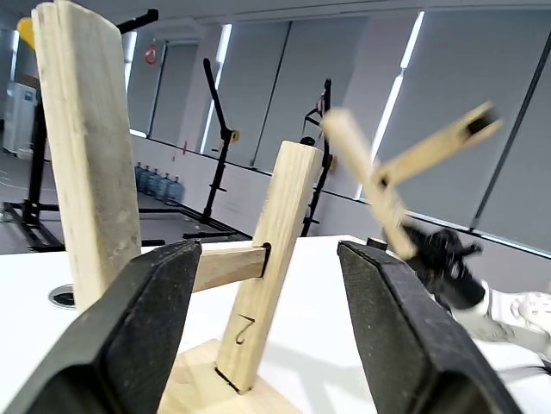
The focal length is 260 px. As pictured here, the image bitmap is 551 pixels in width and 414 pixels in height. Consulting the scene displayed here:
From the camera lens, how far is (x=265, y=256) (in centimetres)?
22.3

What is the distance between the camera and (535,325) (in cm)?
31.0

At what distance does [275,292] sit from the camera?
0.734 feet

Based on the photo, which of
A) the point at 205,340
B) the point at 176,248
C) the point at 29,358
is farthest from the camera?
the point at 205,340

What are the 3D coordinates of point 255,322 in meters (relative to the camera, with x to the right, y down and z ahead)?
(-0.017, 0.081, 0.220)

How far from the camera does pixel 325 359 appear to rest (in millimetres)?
331

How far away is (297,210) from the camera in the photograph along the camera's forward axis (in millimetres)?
219

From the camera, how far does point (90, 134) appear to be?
9.5 cm

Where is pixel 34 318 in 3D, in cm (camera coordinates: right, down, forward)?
(-24.1, 9.3, 25.9)

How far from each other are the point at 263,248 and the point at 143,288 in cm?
15.7

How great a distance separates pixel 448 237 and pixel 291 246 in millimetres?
212

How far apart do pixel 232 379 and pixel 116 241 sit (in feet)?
0.559

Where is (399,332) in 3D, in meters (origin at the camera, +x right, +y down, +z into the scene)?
(0.027, 0.023, 0.056)

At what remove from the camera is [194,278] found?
0.307 ft

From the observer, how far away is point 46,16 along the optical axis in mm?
83

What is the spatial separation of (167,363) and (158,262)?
28mm

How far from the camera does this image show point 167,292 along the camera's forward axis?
0.073 metres

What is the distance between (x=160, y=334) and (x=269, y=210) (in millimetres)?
168

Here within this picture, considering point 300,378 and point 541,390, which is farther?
point 541,390

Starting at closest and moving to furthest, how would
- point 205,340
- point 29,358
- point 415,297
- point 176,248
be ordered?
point 415,297, point 176,248, point 29,358, point 205,340

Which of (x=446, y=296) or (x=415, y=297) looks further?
(x=446, y=296)

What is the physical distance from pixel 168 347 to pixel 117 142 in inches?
3.19

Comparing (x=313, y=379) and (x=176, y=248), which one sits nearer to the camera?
(x=176, y=248)
